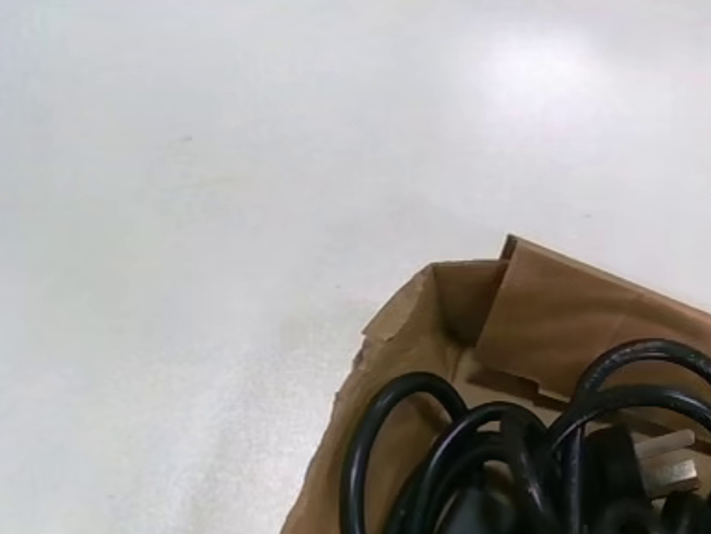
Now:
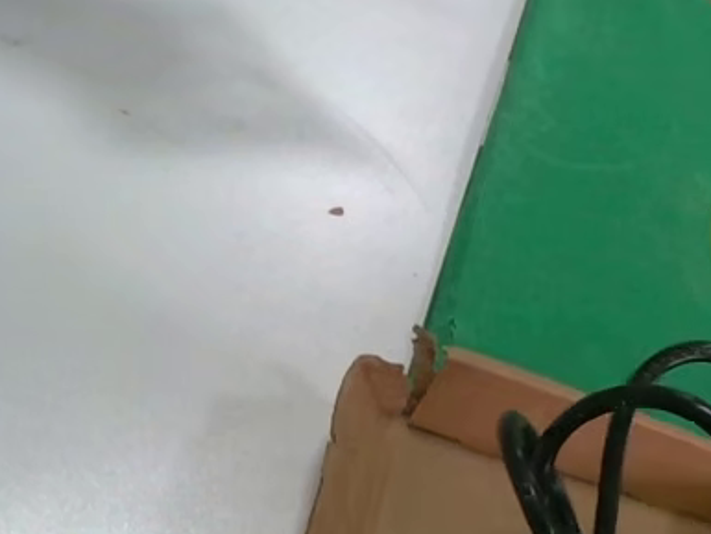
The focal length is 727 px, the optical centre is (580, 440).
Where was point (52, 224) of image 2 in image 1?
out of view
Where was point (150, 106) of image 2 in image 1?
out of view
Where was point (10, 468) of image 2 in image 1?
[690, 39]
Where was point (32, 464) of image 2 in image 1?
[700, 38]
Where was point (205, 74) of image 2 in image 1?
out of view
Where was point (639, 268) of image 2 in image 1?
out of view
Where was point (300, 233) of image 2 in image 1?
out of view
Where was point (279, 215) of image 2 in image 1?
out of view
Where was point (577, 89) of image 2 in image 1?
out of view
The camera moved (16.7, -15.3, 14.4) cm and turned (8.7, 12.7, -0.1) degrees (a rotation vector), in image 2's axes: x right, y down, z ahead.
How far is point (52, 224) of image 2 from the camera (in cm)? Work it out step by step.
Match in image 1: out of view, so can't triangulate
Estimated depth: about 28.8 cm
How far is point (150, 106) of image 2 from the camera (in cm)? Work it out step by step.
Match in image 1: out of view, so can't triangulate
Estimated depth: about 33.3 cm
